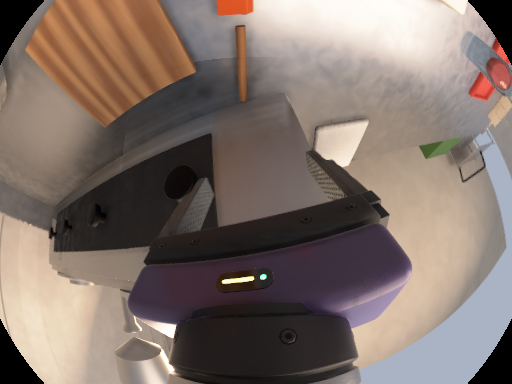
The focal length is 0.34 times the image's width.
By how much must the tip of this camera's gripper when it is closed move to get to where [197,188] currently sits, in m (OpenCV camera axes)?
(-0.059, 0.016, -0.022)

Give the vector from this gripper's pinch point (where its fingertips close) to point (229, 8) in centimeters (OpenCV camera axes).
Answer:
(-4.3, -26.7, -2.9)

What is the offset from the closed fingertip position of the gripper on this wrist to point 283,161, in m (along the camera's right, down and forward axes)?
(0.050, -0.038, 0.132)

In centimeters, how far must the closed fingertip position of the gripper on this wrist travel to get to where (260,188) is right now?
12.4

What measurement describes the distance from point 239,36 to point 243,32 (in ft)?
0.037

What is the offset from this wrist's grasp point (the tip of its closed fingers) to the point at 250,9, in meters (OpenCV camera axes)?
(-0.010, -0.276, -0.019)

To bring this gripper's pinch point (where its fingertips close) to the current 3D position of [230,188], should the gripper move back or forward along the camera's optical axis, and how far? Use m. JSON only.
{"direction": "forward", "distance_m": 0.136}

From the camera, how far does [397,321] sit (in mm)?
1100

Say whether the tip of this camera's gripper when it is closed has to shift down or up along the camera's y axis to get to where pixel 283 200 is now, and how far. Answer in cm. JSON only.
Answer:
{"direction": "down", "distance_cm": 3.4}

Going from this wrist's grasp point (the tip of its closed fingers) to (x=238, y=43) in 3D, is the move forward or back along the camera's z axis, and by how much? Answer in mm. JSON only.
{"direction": "forward", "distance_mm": 55}

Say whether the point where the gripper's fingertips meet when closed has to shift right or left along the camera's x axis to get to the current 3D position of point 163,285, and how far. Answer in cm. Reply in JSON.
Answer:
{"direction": "left", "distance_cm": 3.7}

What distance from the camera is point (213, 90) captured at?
35.2 centimetres

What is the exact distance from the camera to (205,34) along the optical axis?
21.9 cm

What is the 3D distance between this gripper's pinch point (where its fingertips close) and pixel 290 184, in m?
0.128

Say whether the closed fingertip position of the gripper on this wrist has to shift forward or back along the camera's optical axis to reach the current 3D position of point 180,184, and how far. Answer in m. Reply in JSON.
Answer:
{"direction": "forward", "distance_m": 0.098}

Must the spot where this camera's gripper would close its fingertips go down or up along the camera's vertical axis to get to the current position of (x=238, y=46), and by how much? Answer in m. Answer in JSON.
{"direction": "up", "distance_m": 0.260}

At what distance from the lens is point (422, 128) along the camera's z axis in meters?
0.559

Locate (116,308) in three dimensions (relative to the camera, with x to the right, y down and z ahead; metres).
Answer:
(-1.527, 1.276, 1.125)

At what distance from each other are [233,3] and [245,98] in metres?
0.235
